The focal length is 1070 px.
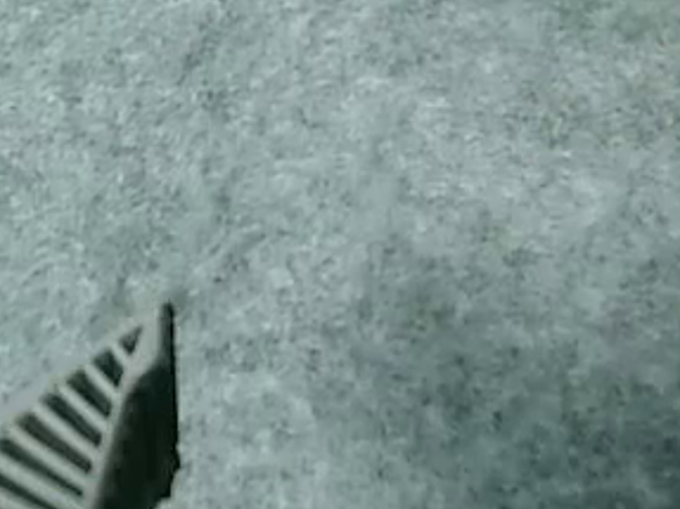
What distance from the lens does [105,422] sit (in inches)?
4.25

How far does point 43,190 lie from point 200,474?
0.059 m

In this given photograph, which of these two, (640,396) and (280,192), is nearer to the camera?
(640,396)

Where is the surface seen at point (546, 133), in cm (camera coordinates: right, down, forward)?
(3.2, -1.9, 16.7)

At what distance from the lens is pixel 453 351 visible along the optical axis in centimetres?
16.1

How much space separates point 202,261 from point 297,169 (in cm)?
2.2

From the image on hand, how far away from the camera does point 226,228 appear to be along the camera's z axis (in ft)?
0.578

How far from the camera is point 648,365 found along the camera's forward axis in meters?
0.154

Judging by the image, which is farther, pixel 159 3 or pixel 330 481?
pixel 159 3

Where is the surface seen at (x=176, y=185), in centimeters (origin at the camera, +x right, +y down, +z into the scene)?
(-2.8, -1.2, 18.1)

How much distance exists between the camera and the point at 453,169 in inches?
6.66

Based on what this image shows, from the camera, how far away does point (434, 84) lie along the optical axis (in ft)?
0.572

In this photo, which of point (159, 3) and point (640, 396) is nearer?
point (640, 396)

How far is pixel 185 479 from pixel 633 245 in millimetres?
75

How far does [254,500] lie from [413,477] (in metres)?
0.024

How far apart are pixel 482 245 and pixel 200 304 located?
0.046 metres

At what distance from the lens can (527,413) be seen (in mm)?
156

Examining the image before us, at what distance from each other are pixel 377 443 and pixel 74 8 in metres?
0.100

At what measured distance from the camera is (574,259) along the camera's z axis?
16.0 cm

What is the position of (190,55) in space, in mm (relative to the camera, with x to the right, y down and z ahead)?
(-27, -36, 188)

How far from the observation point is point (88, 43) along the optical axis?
0.194 meters
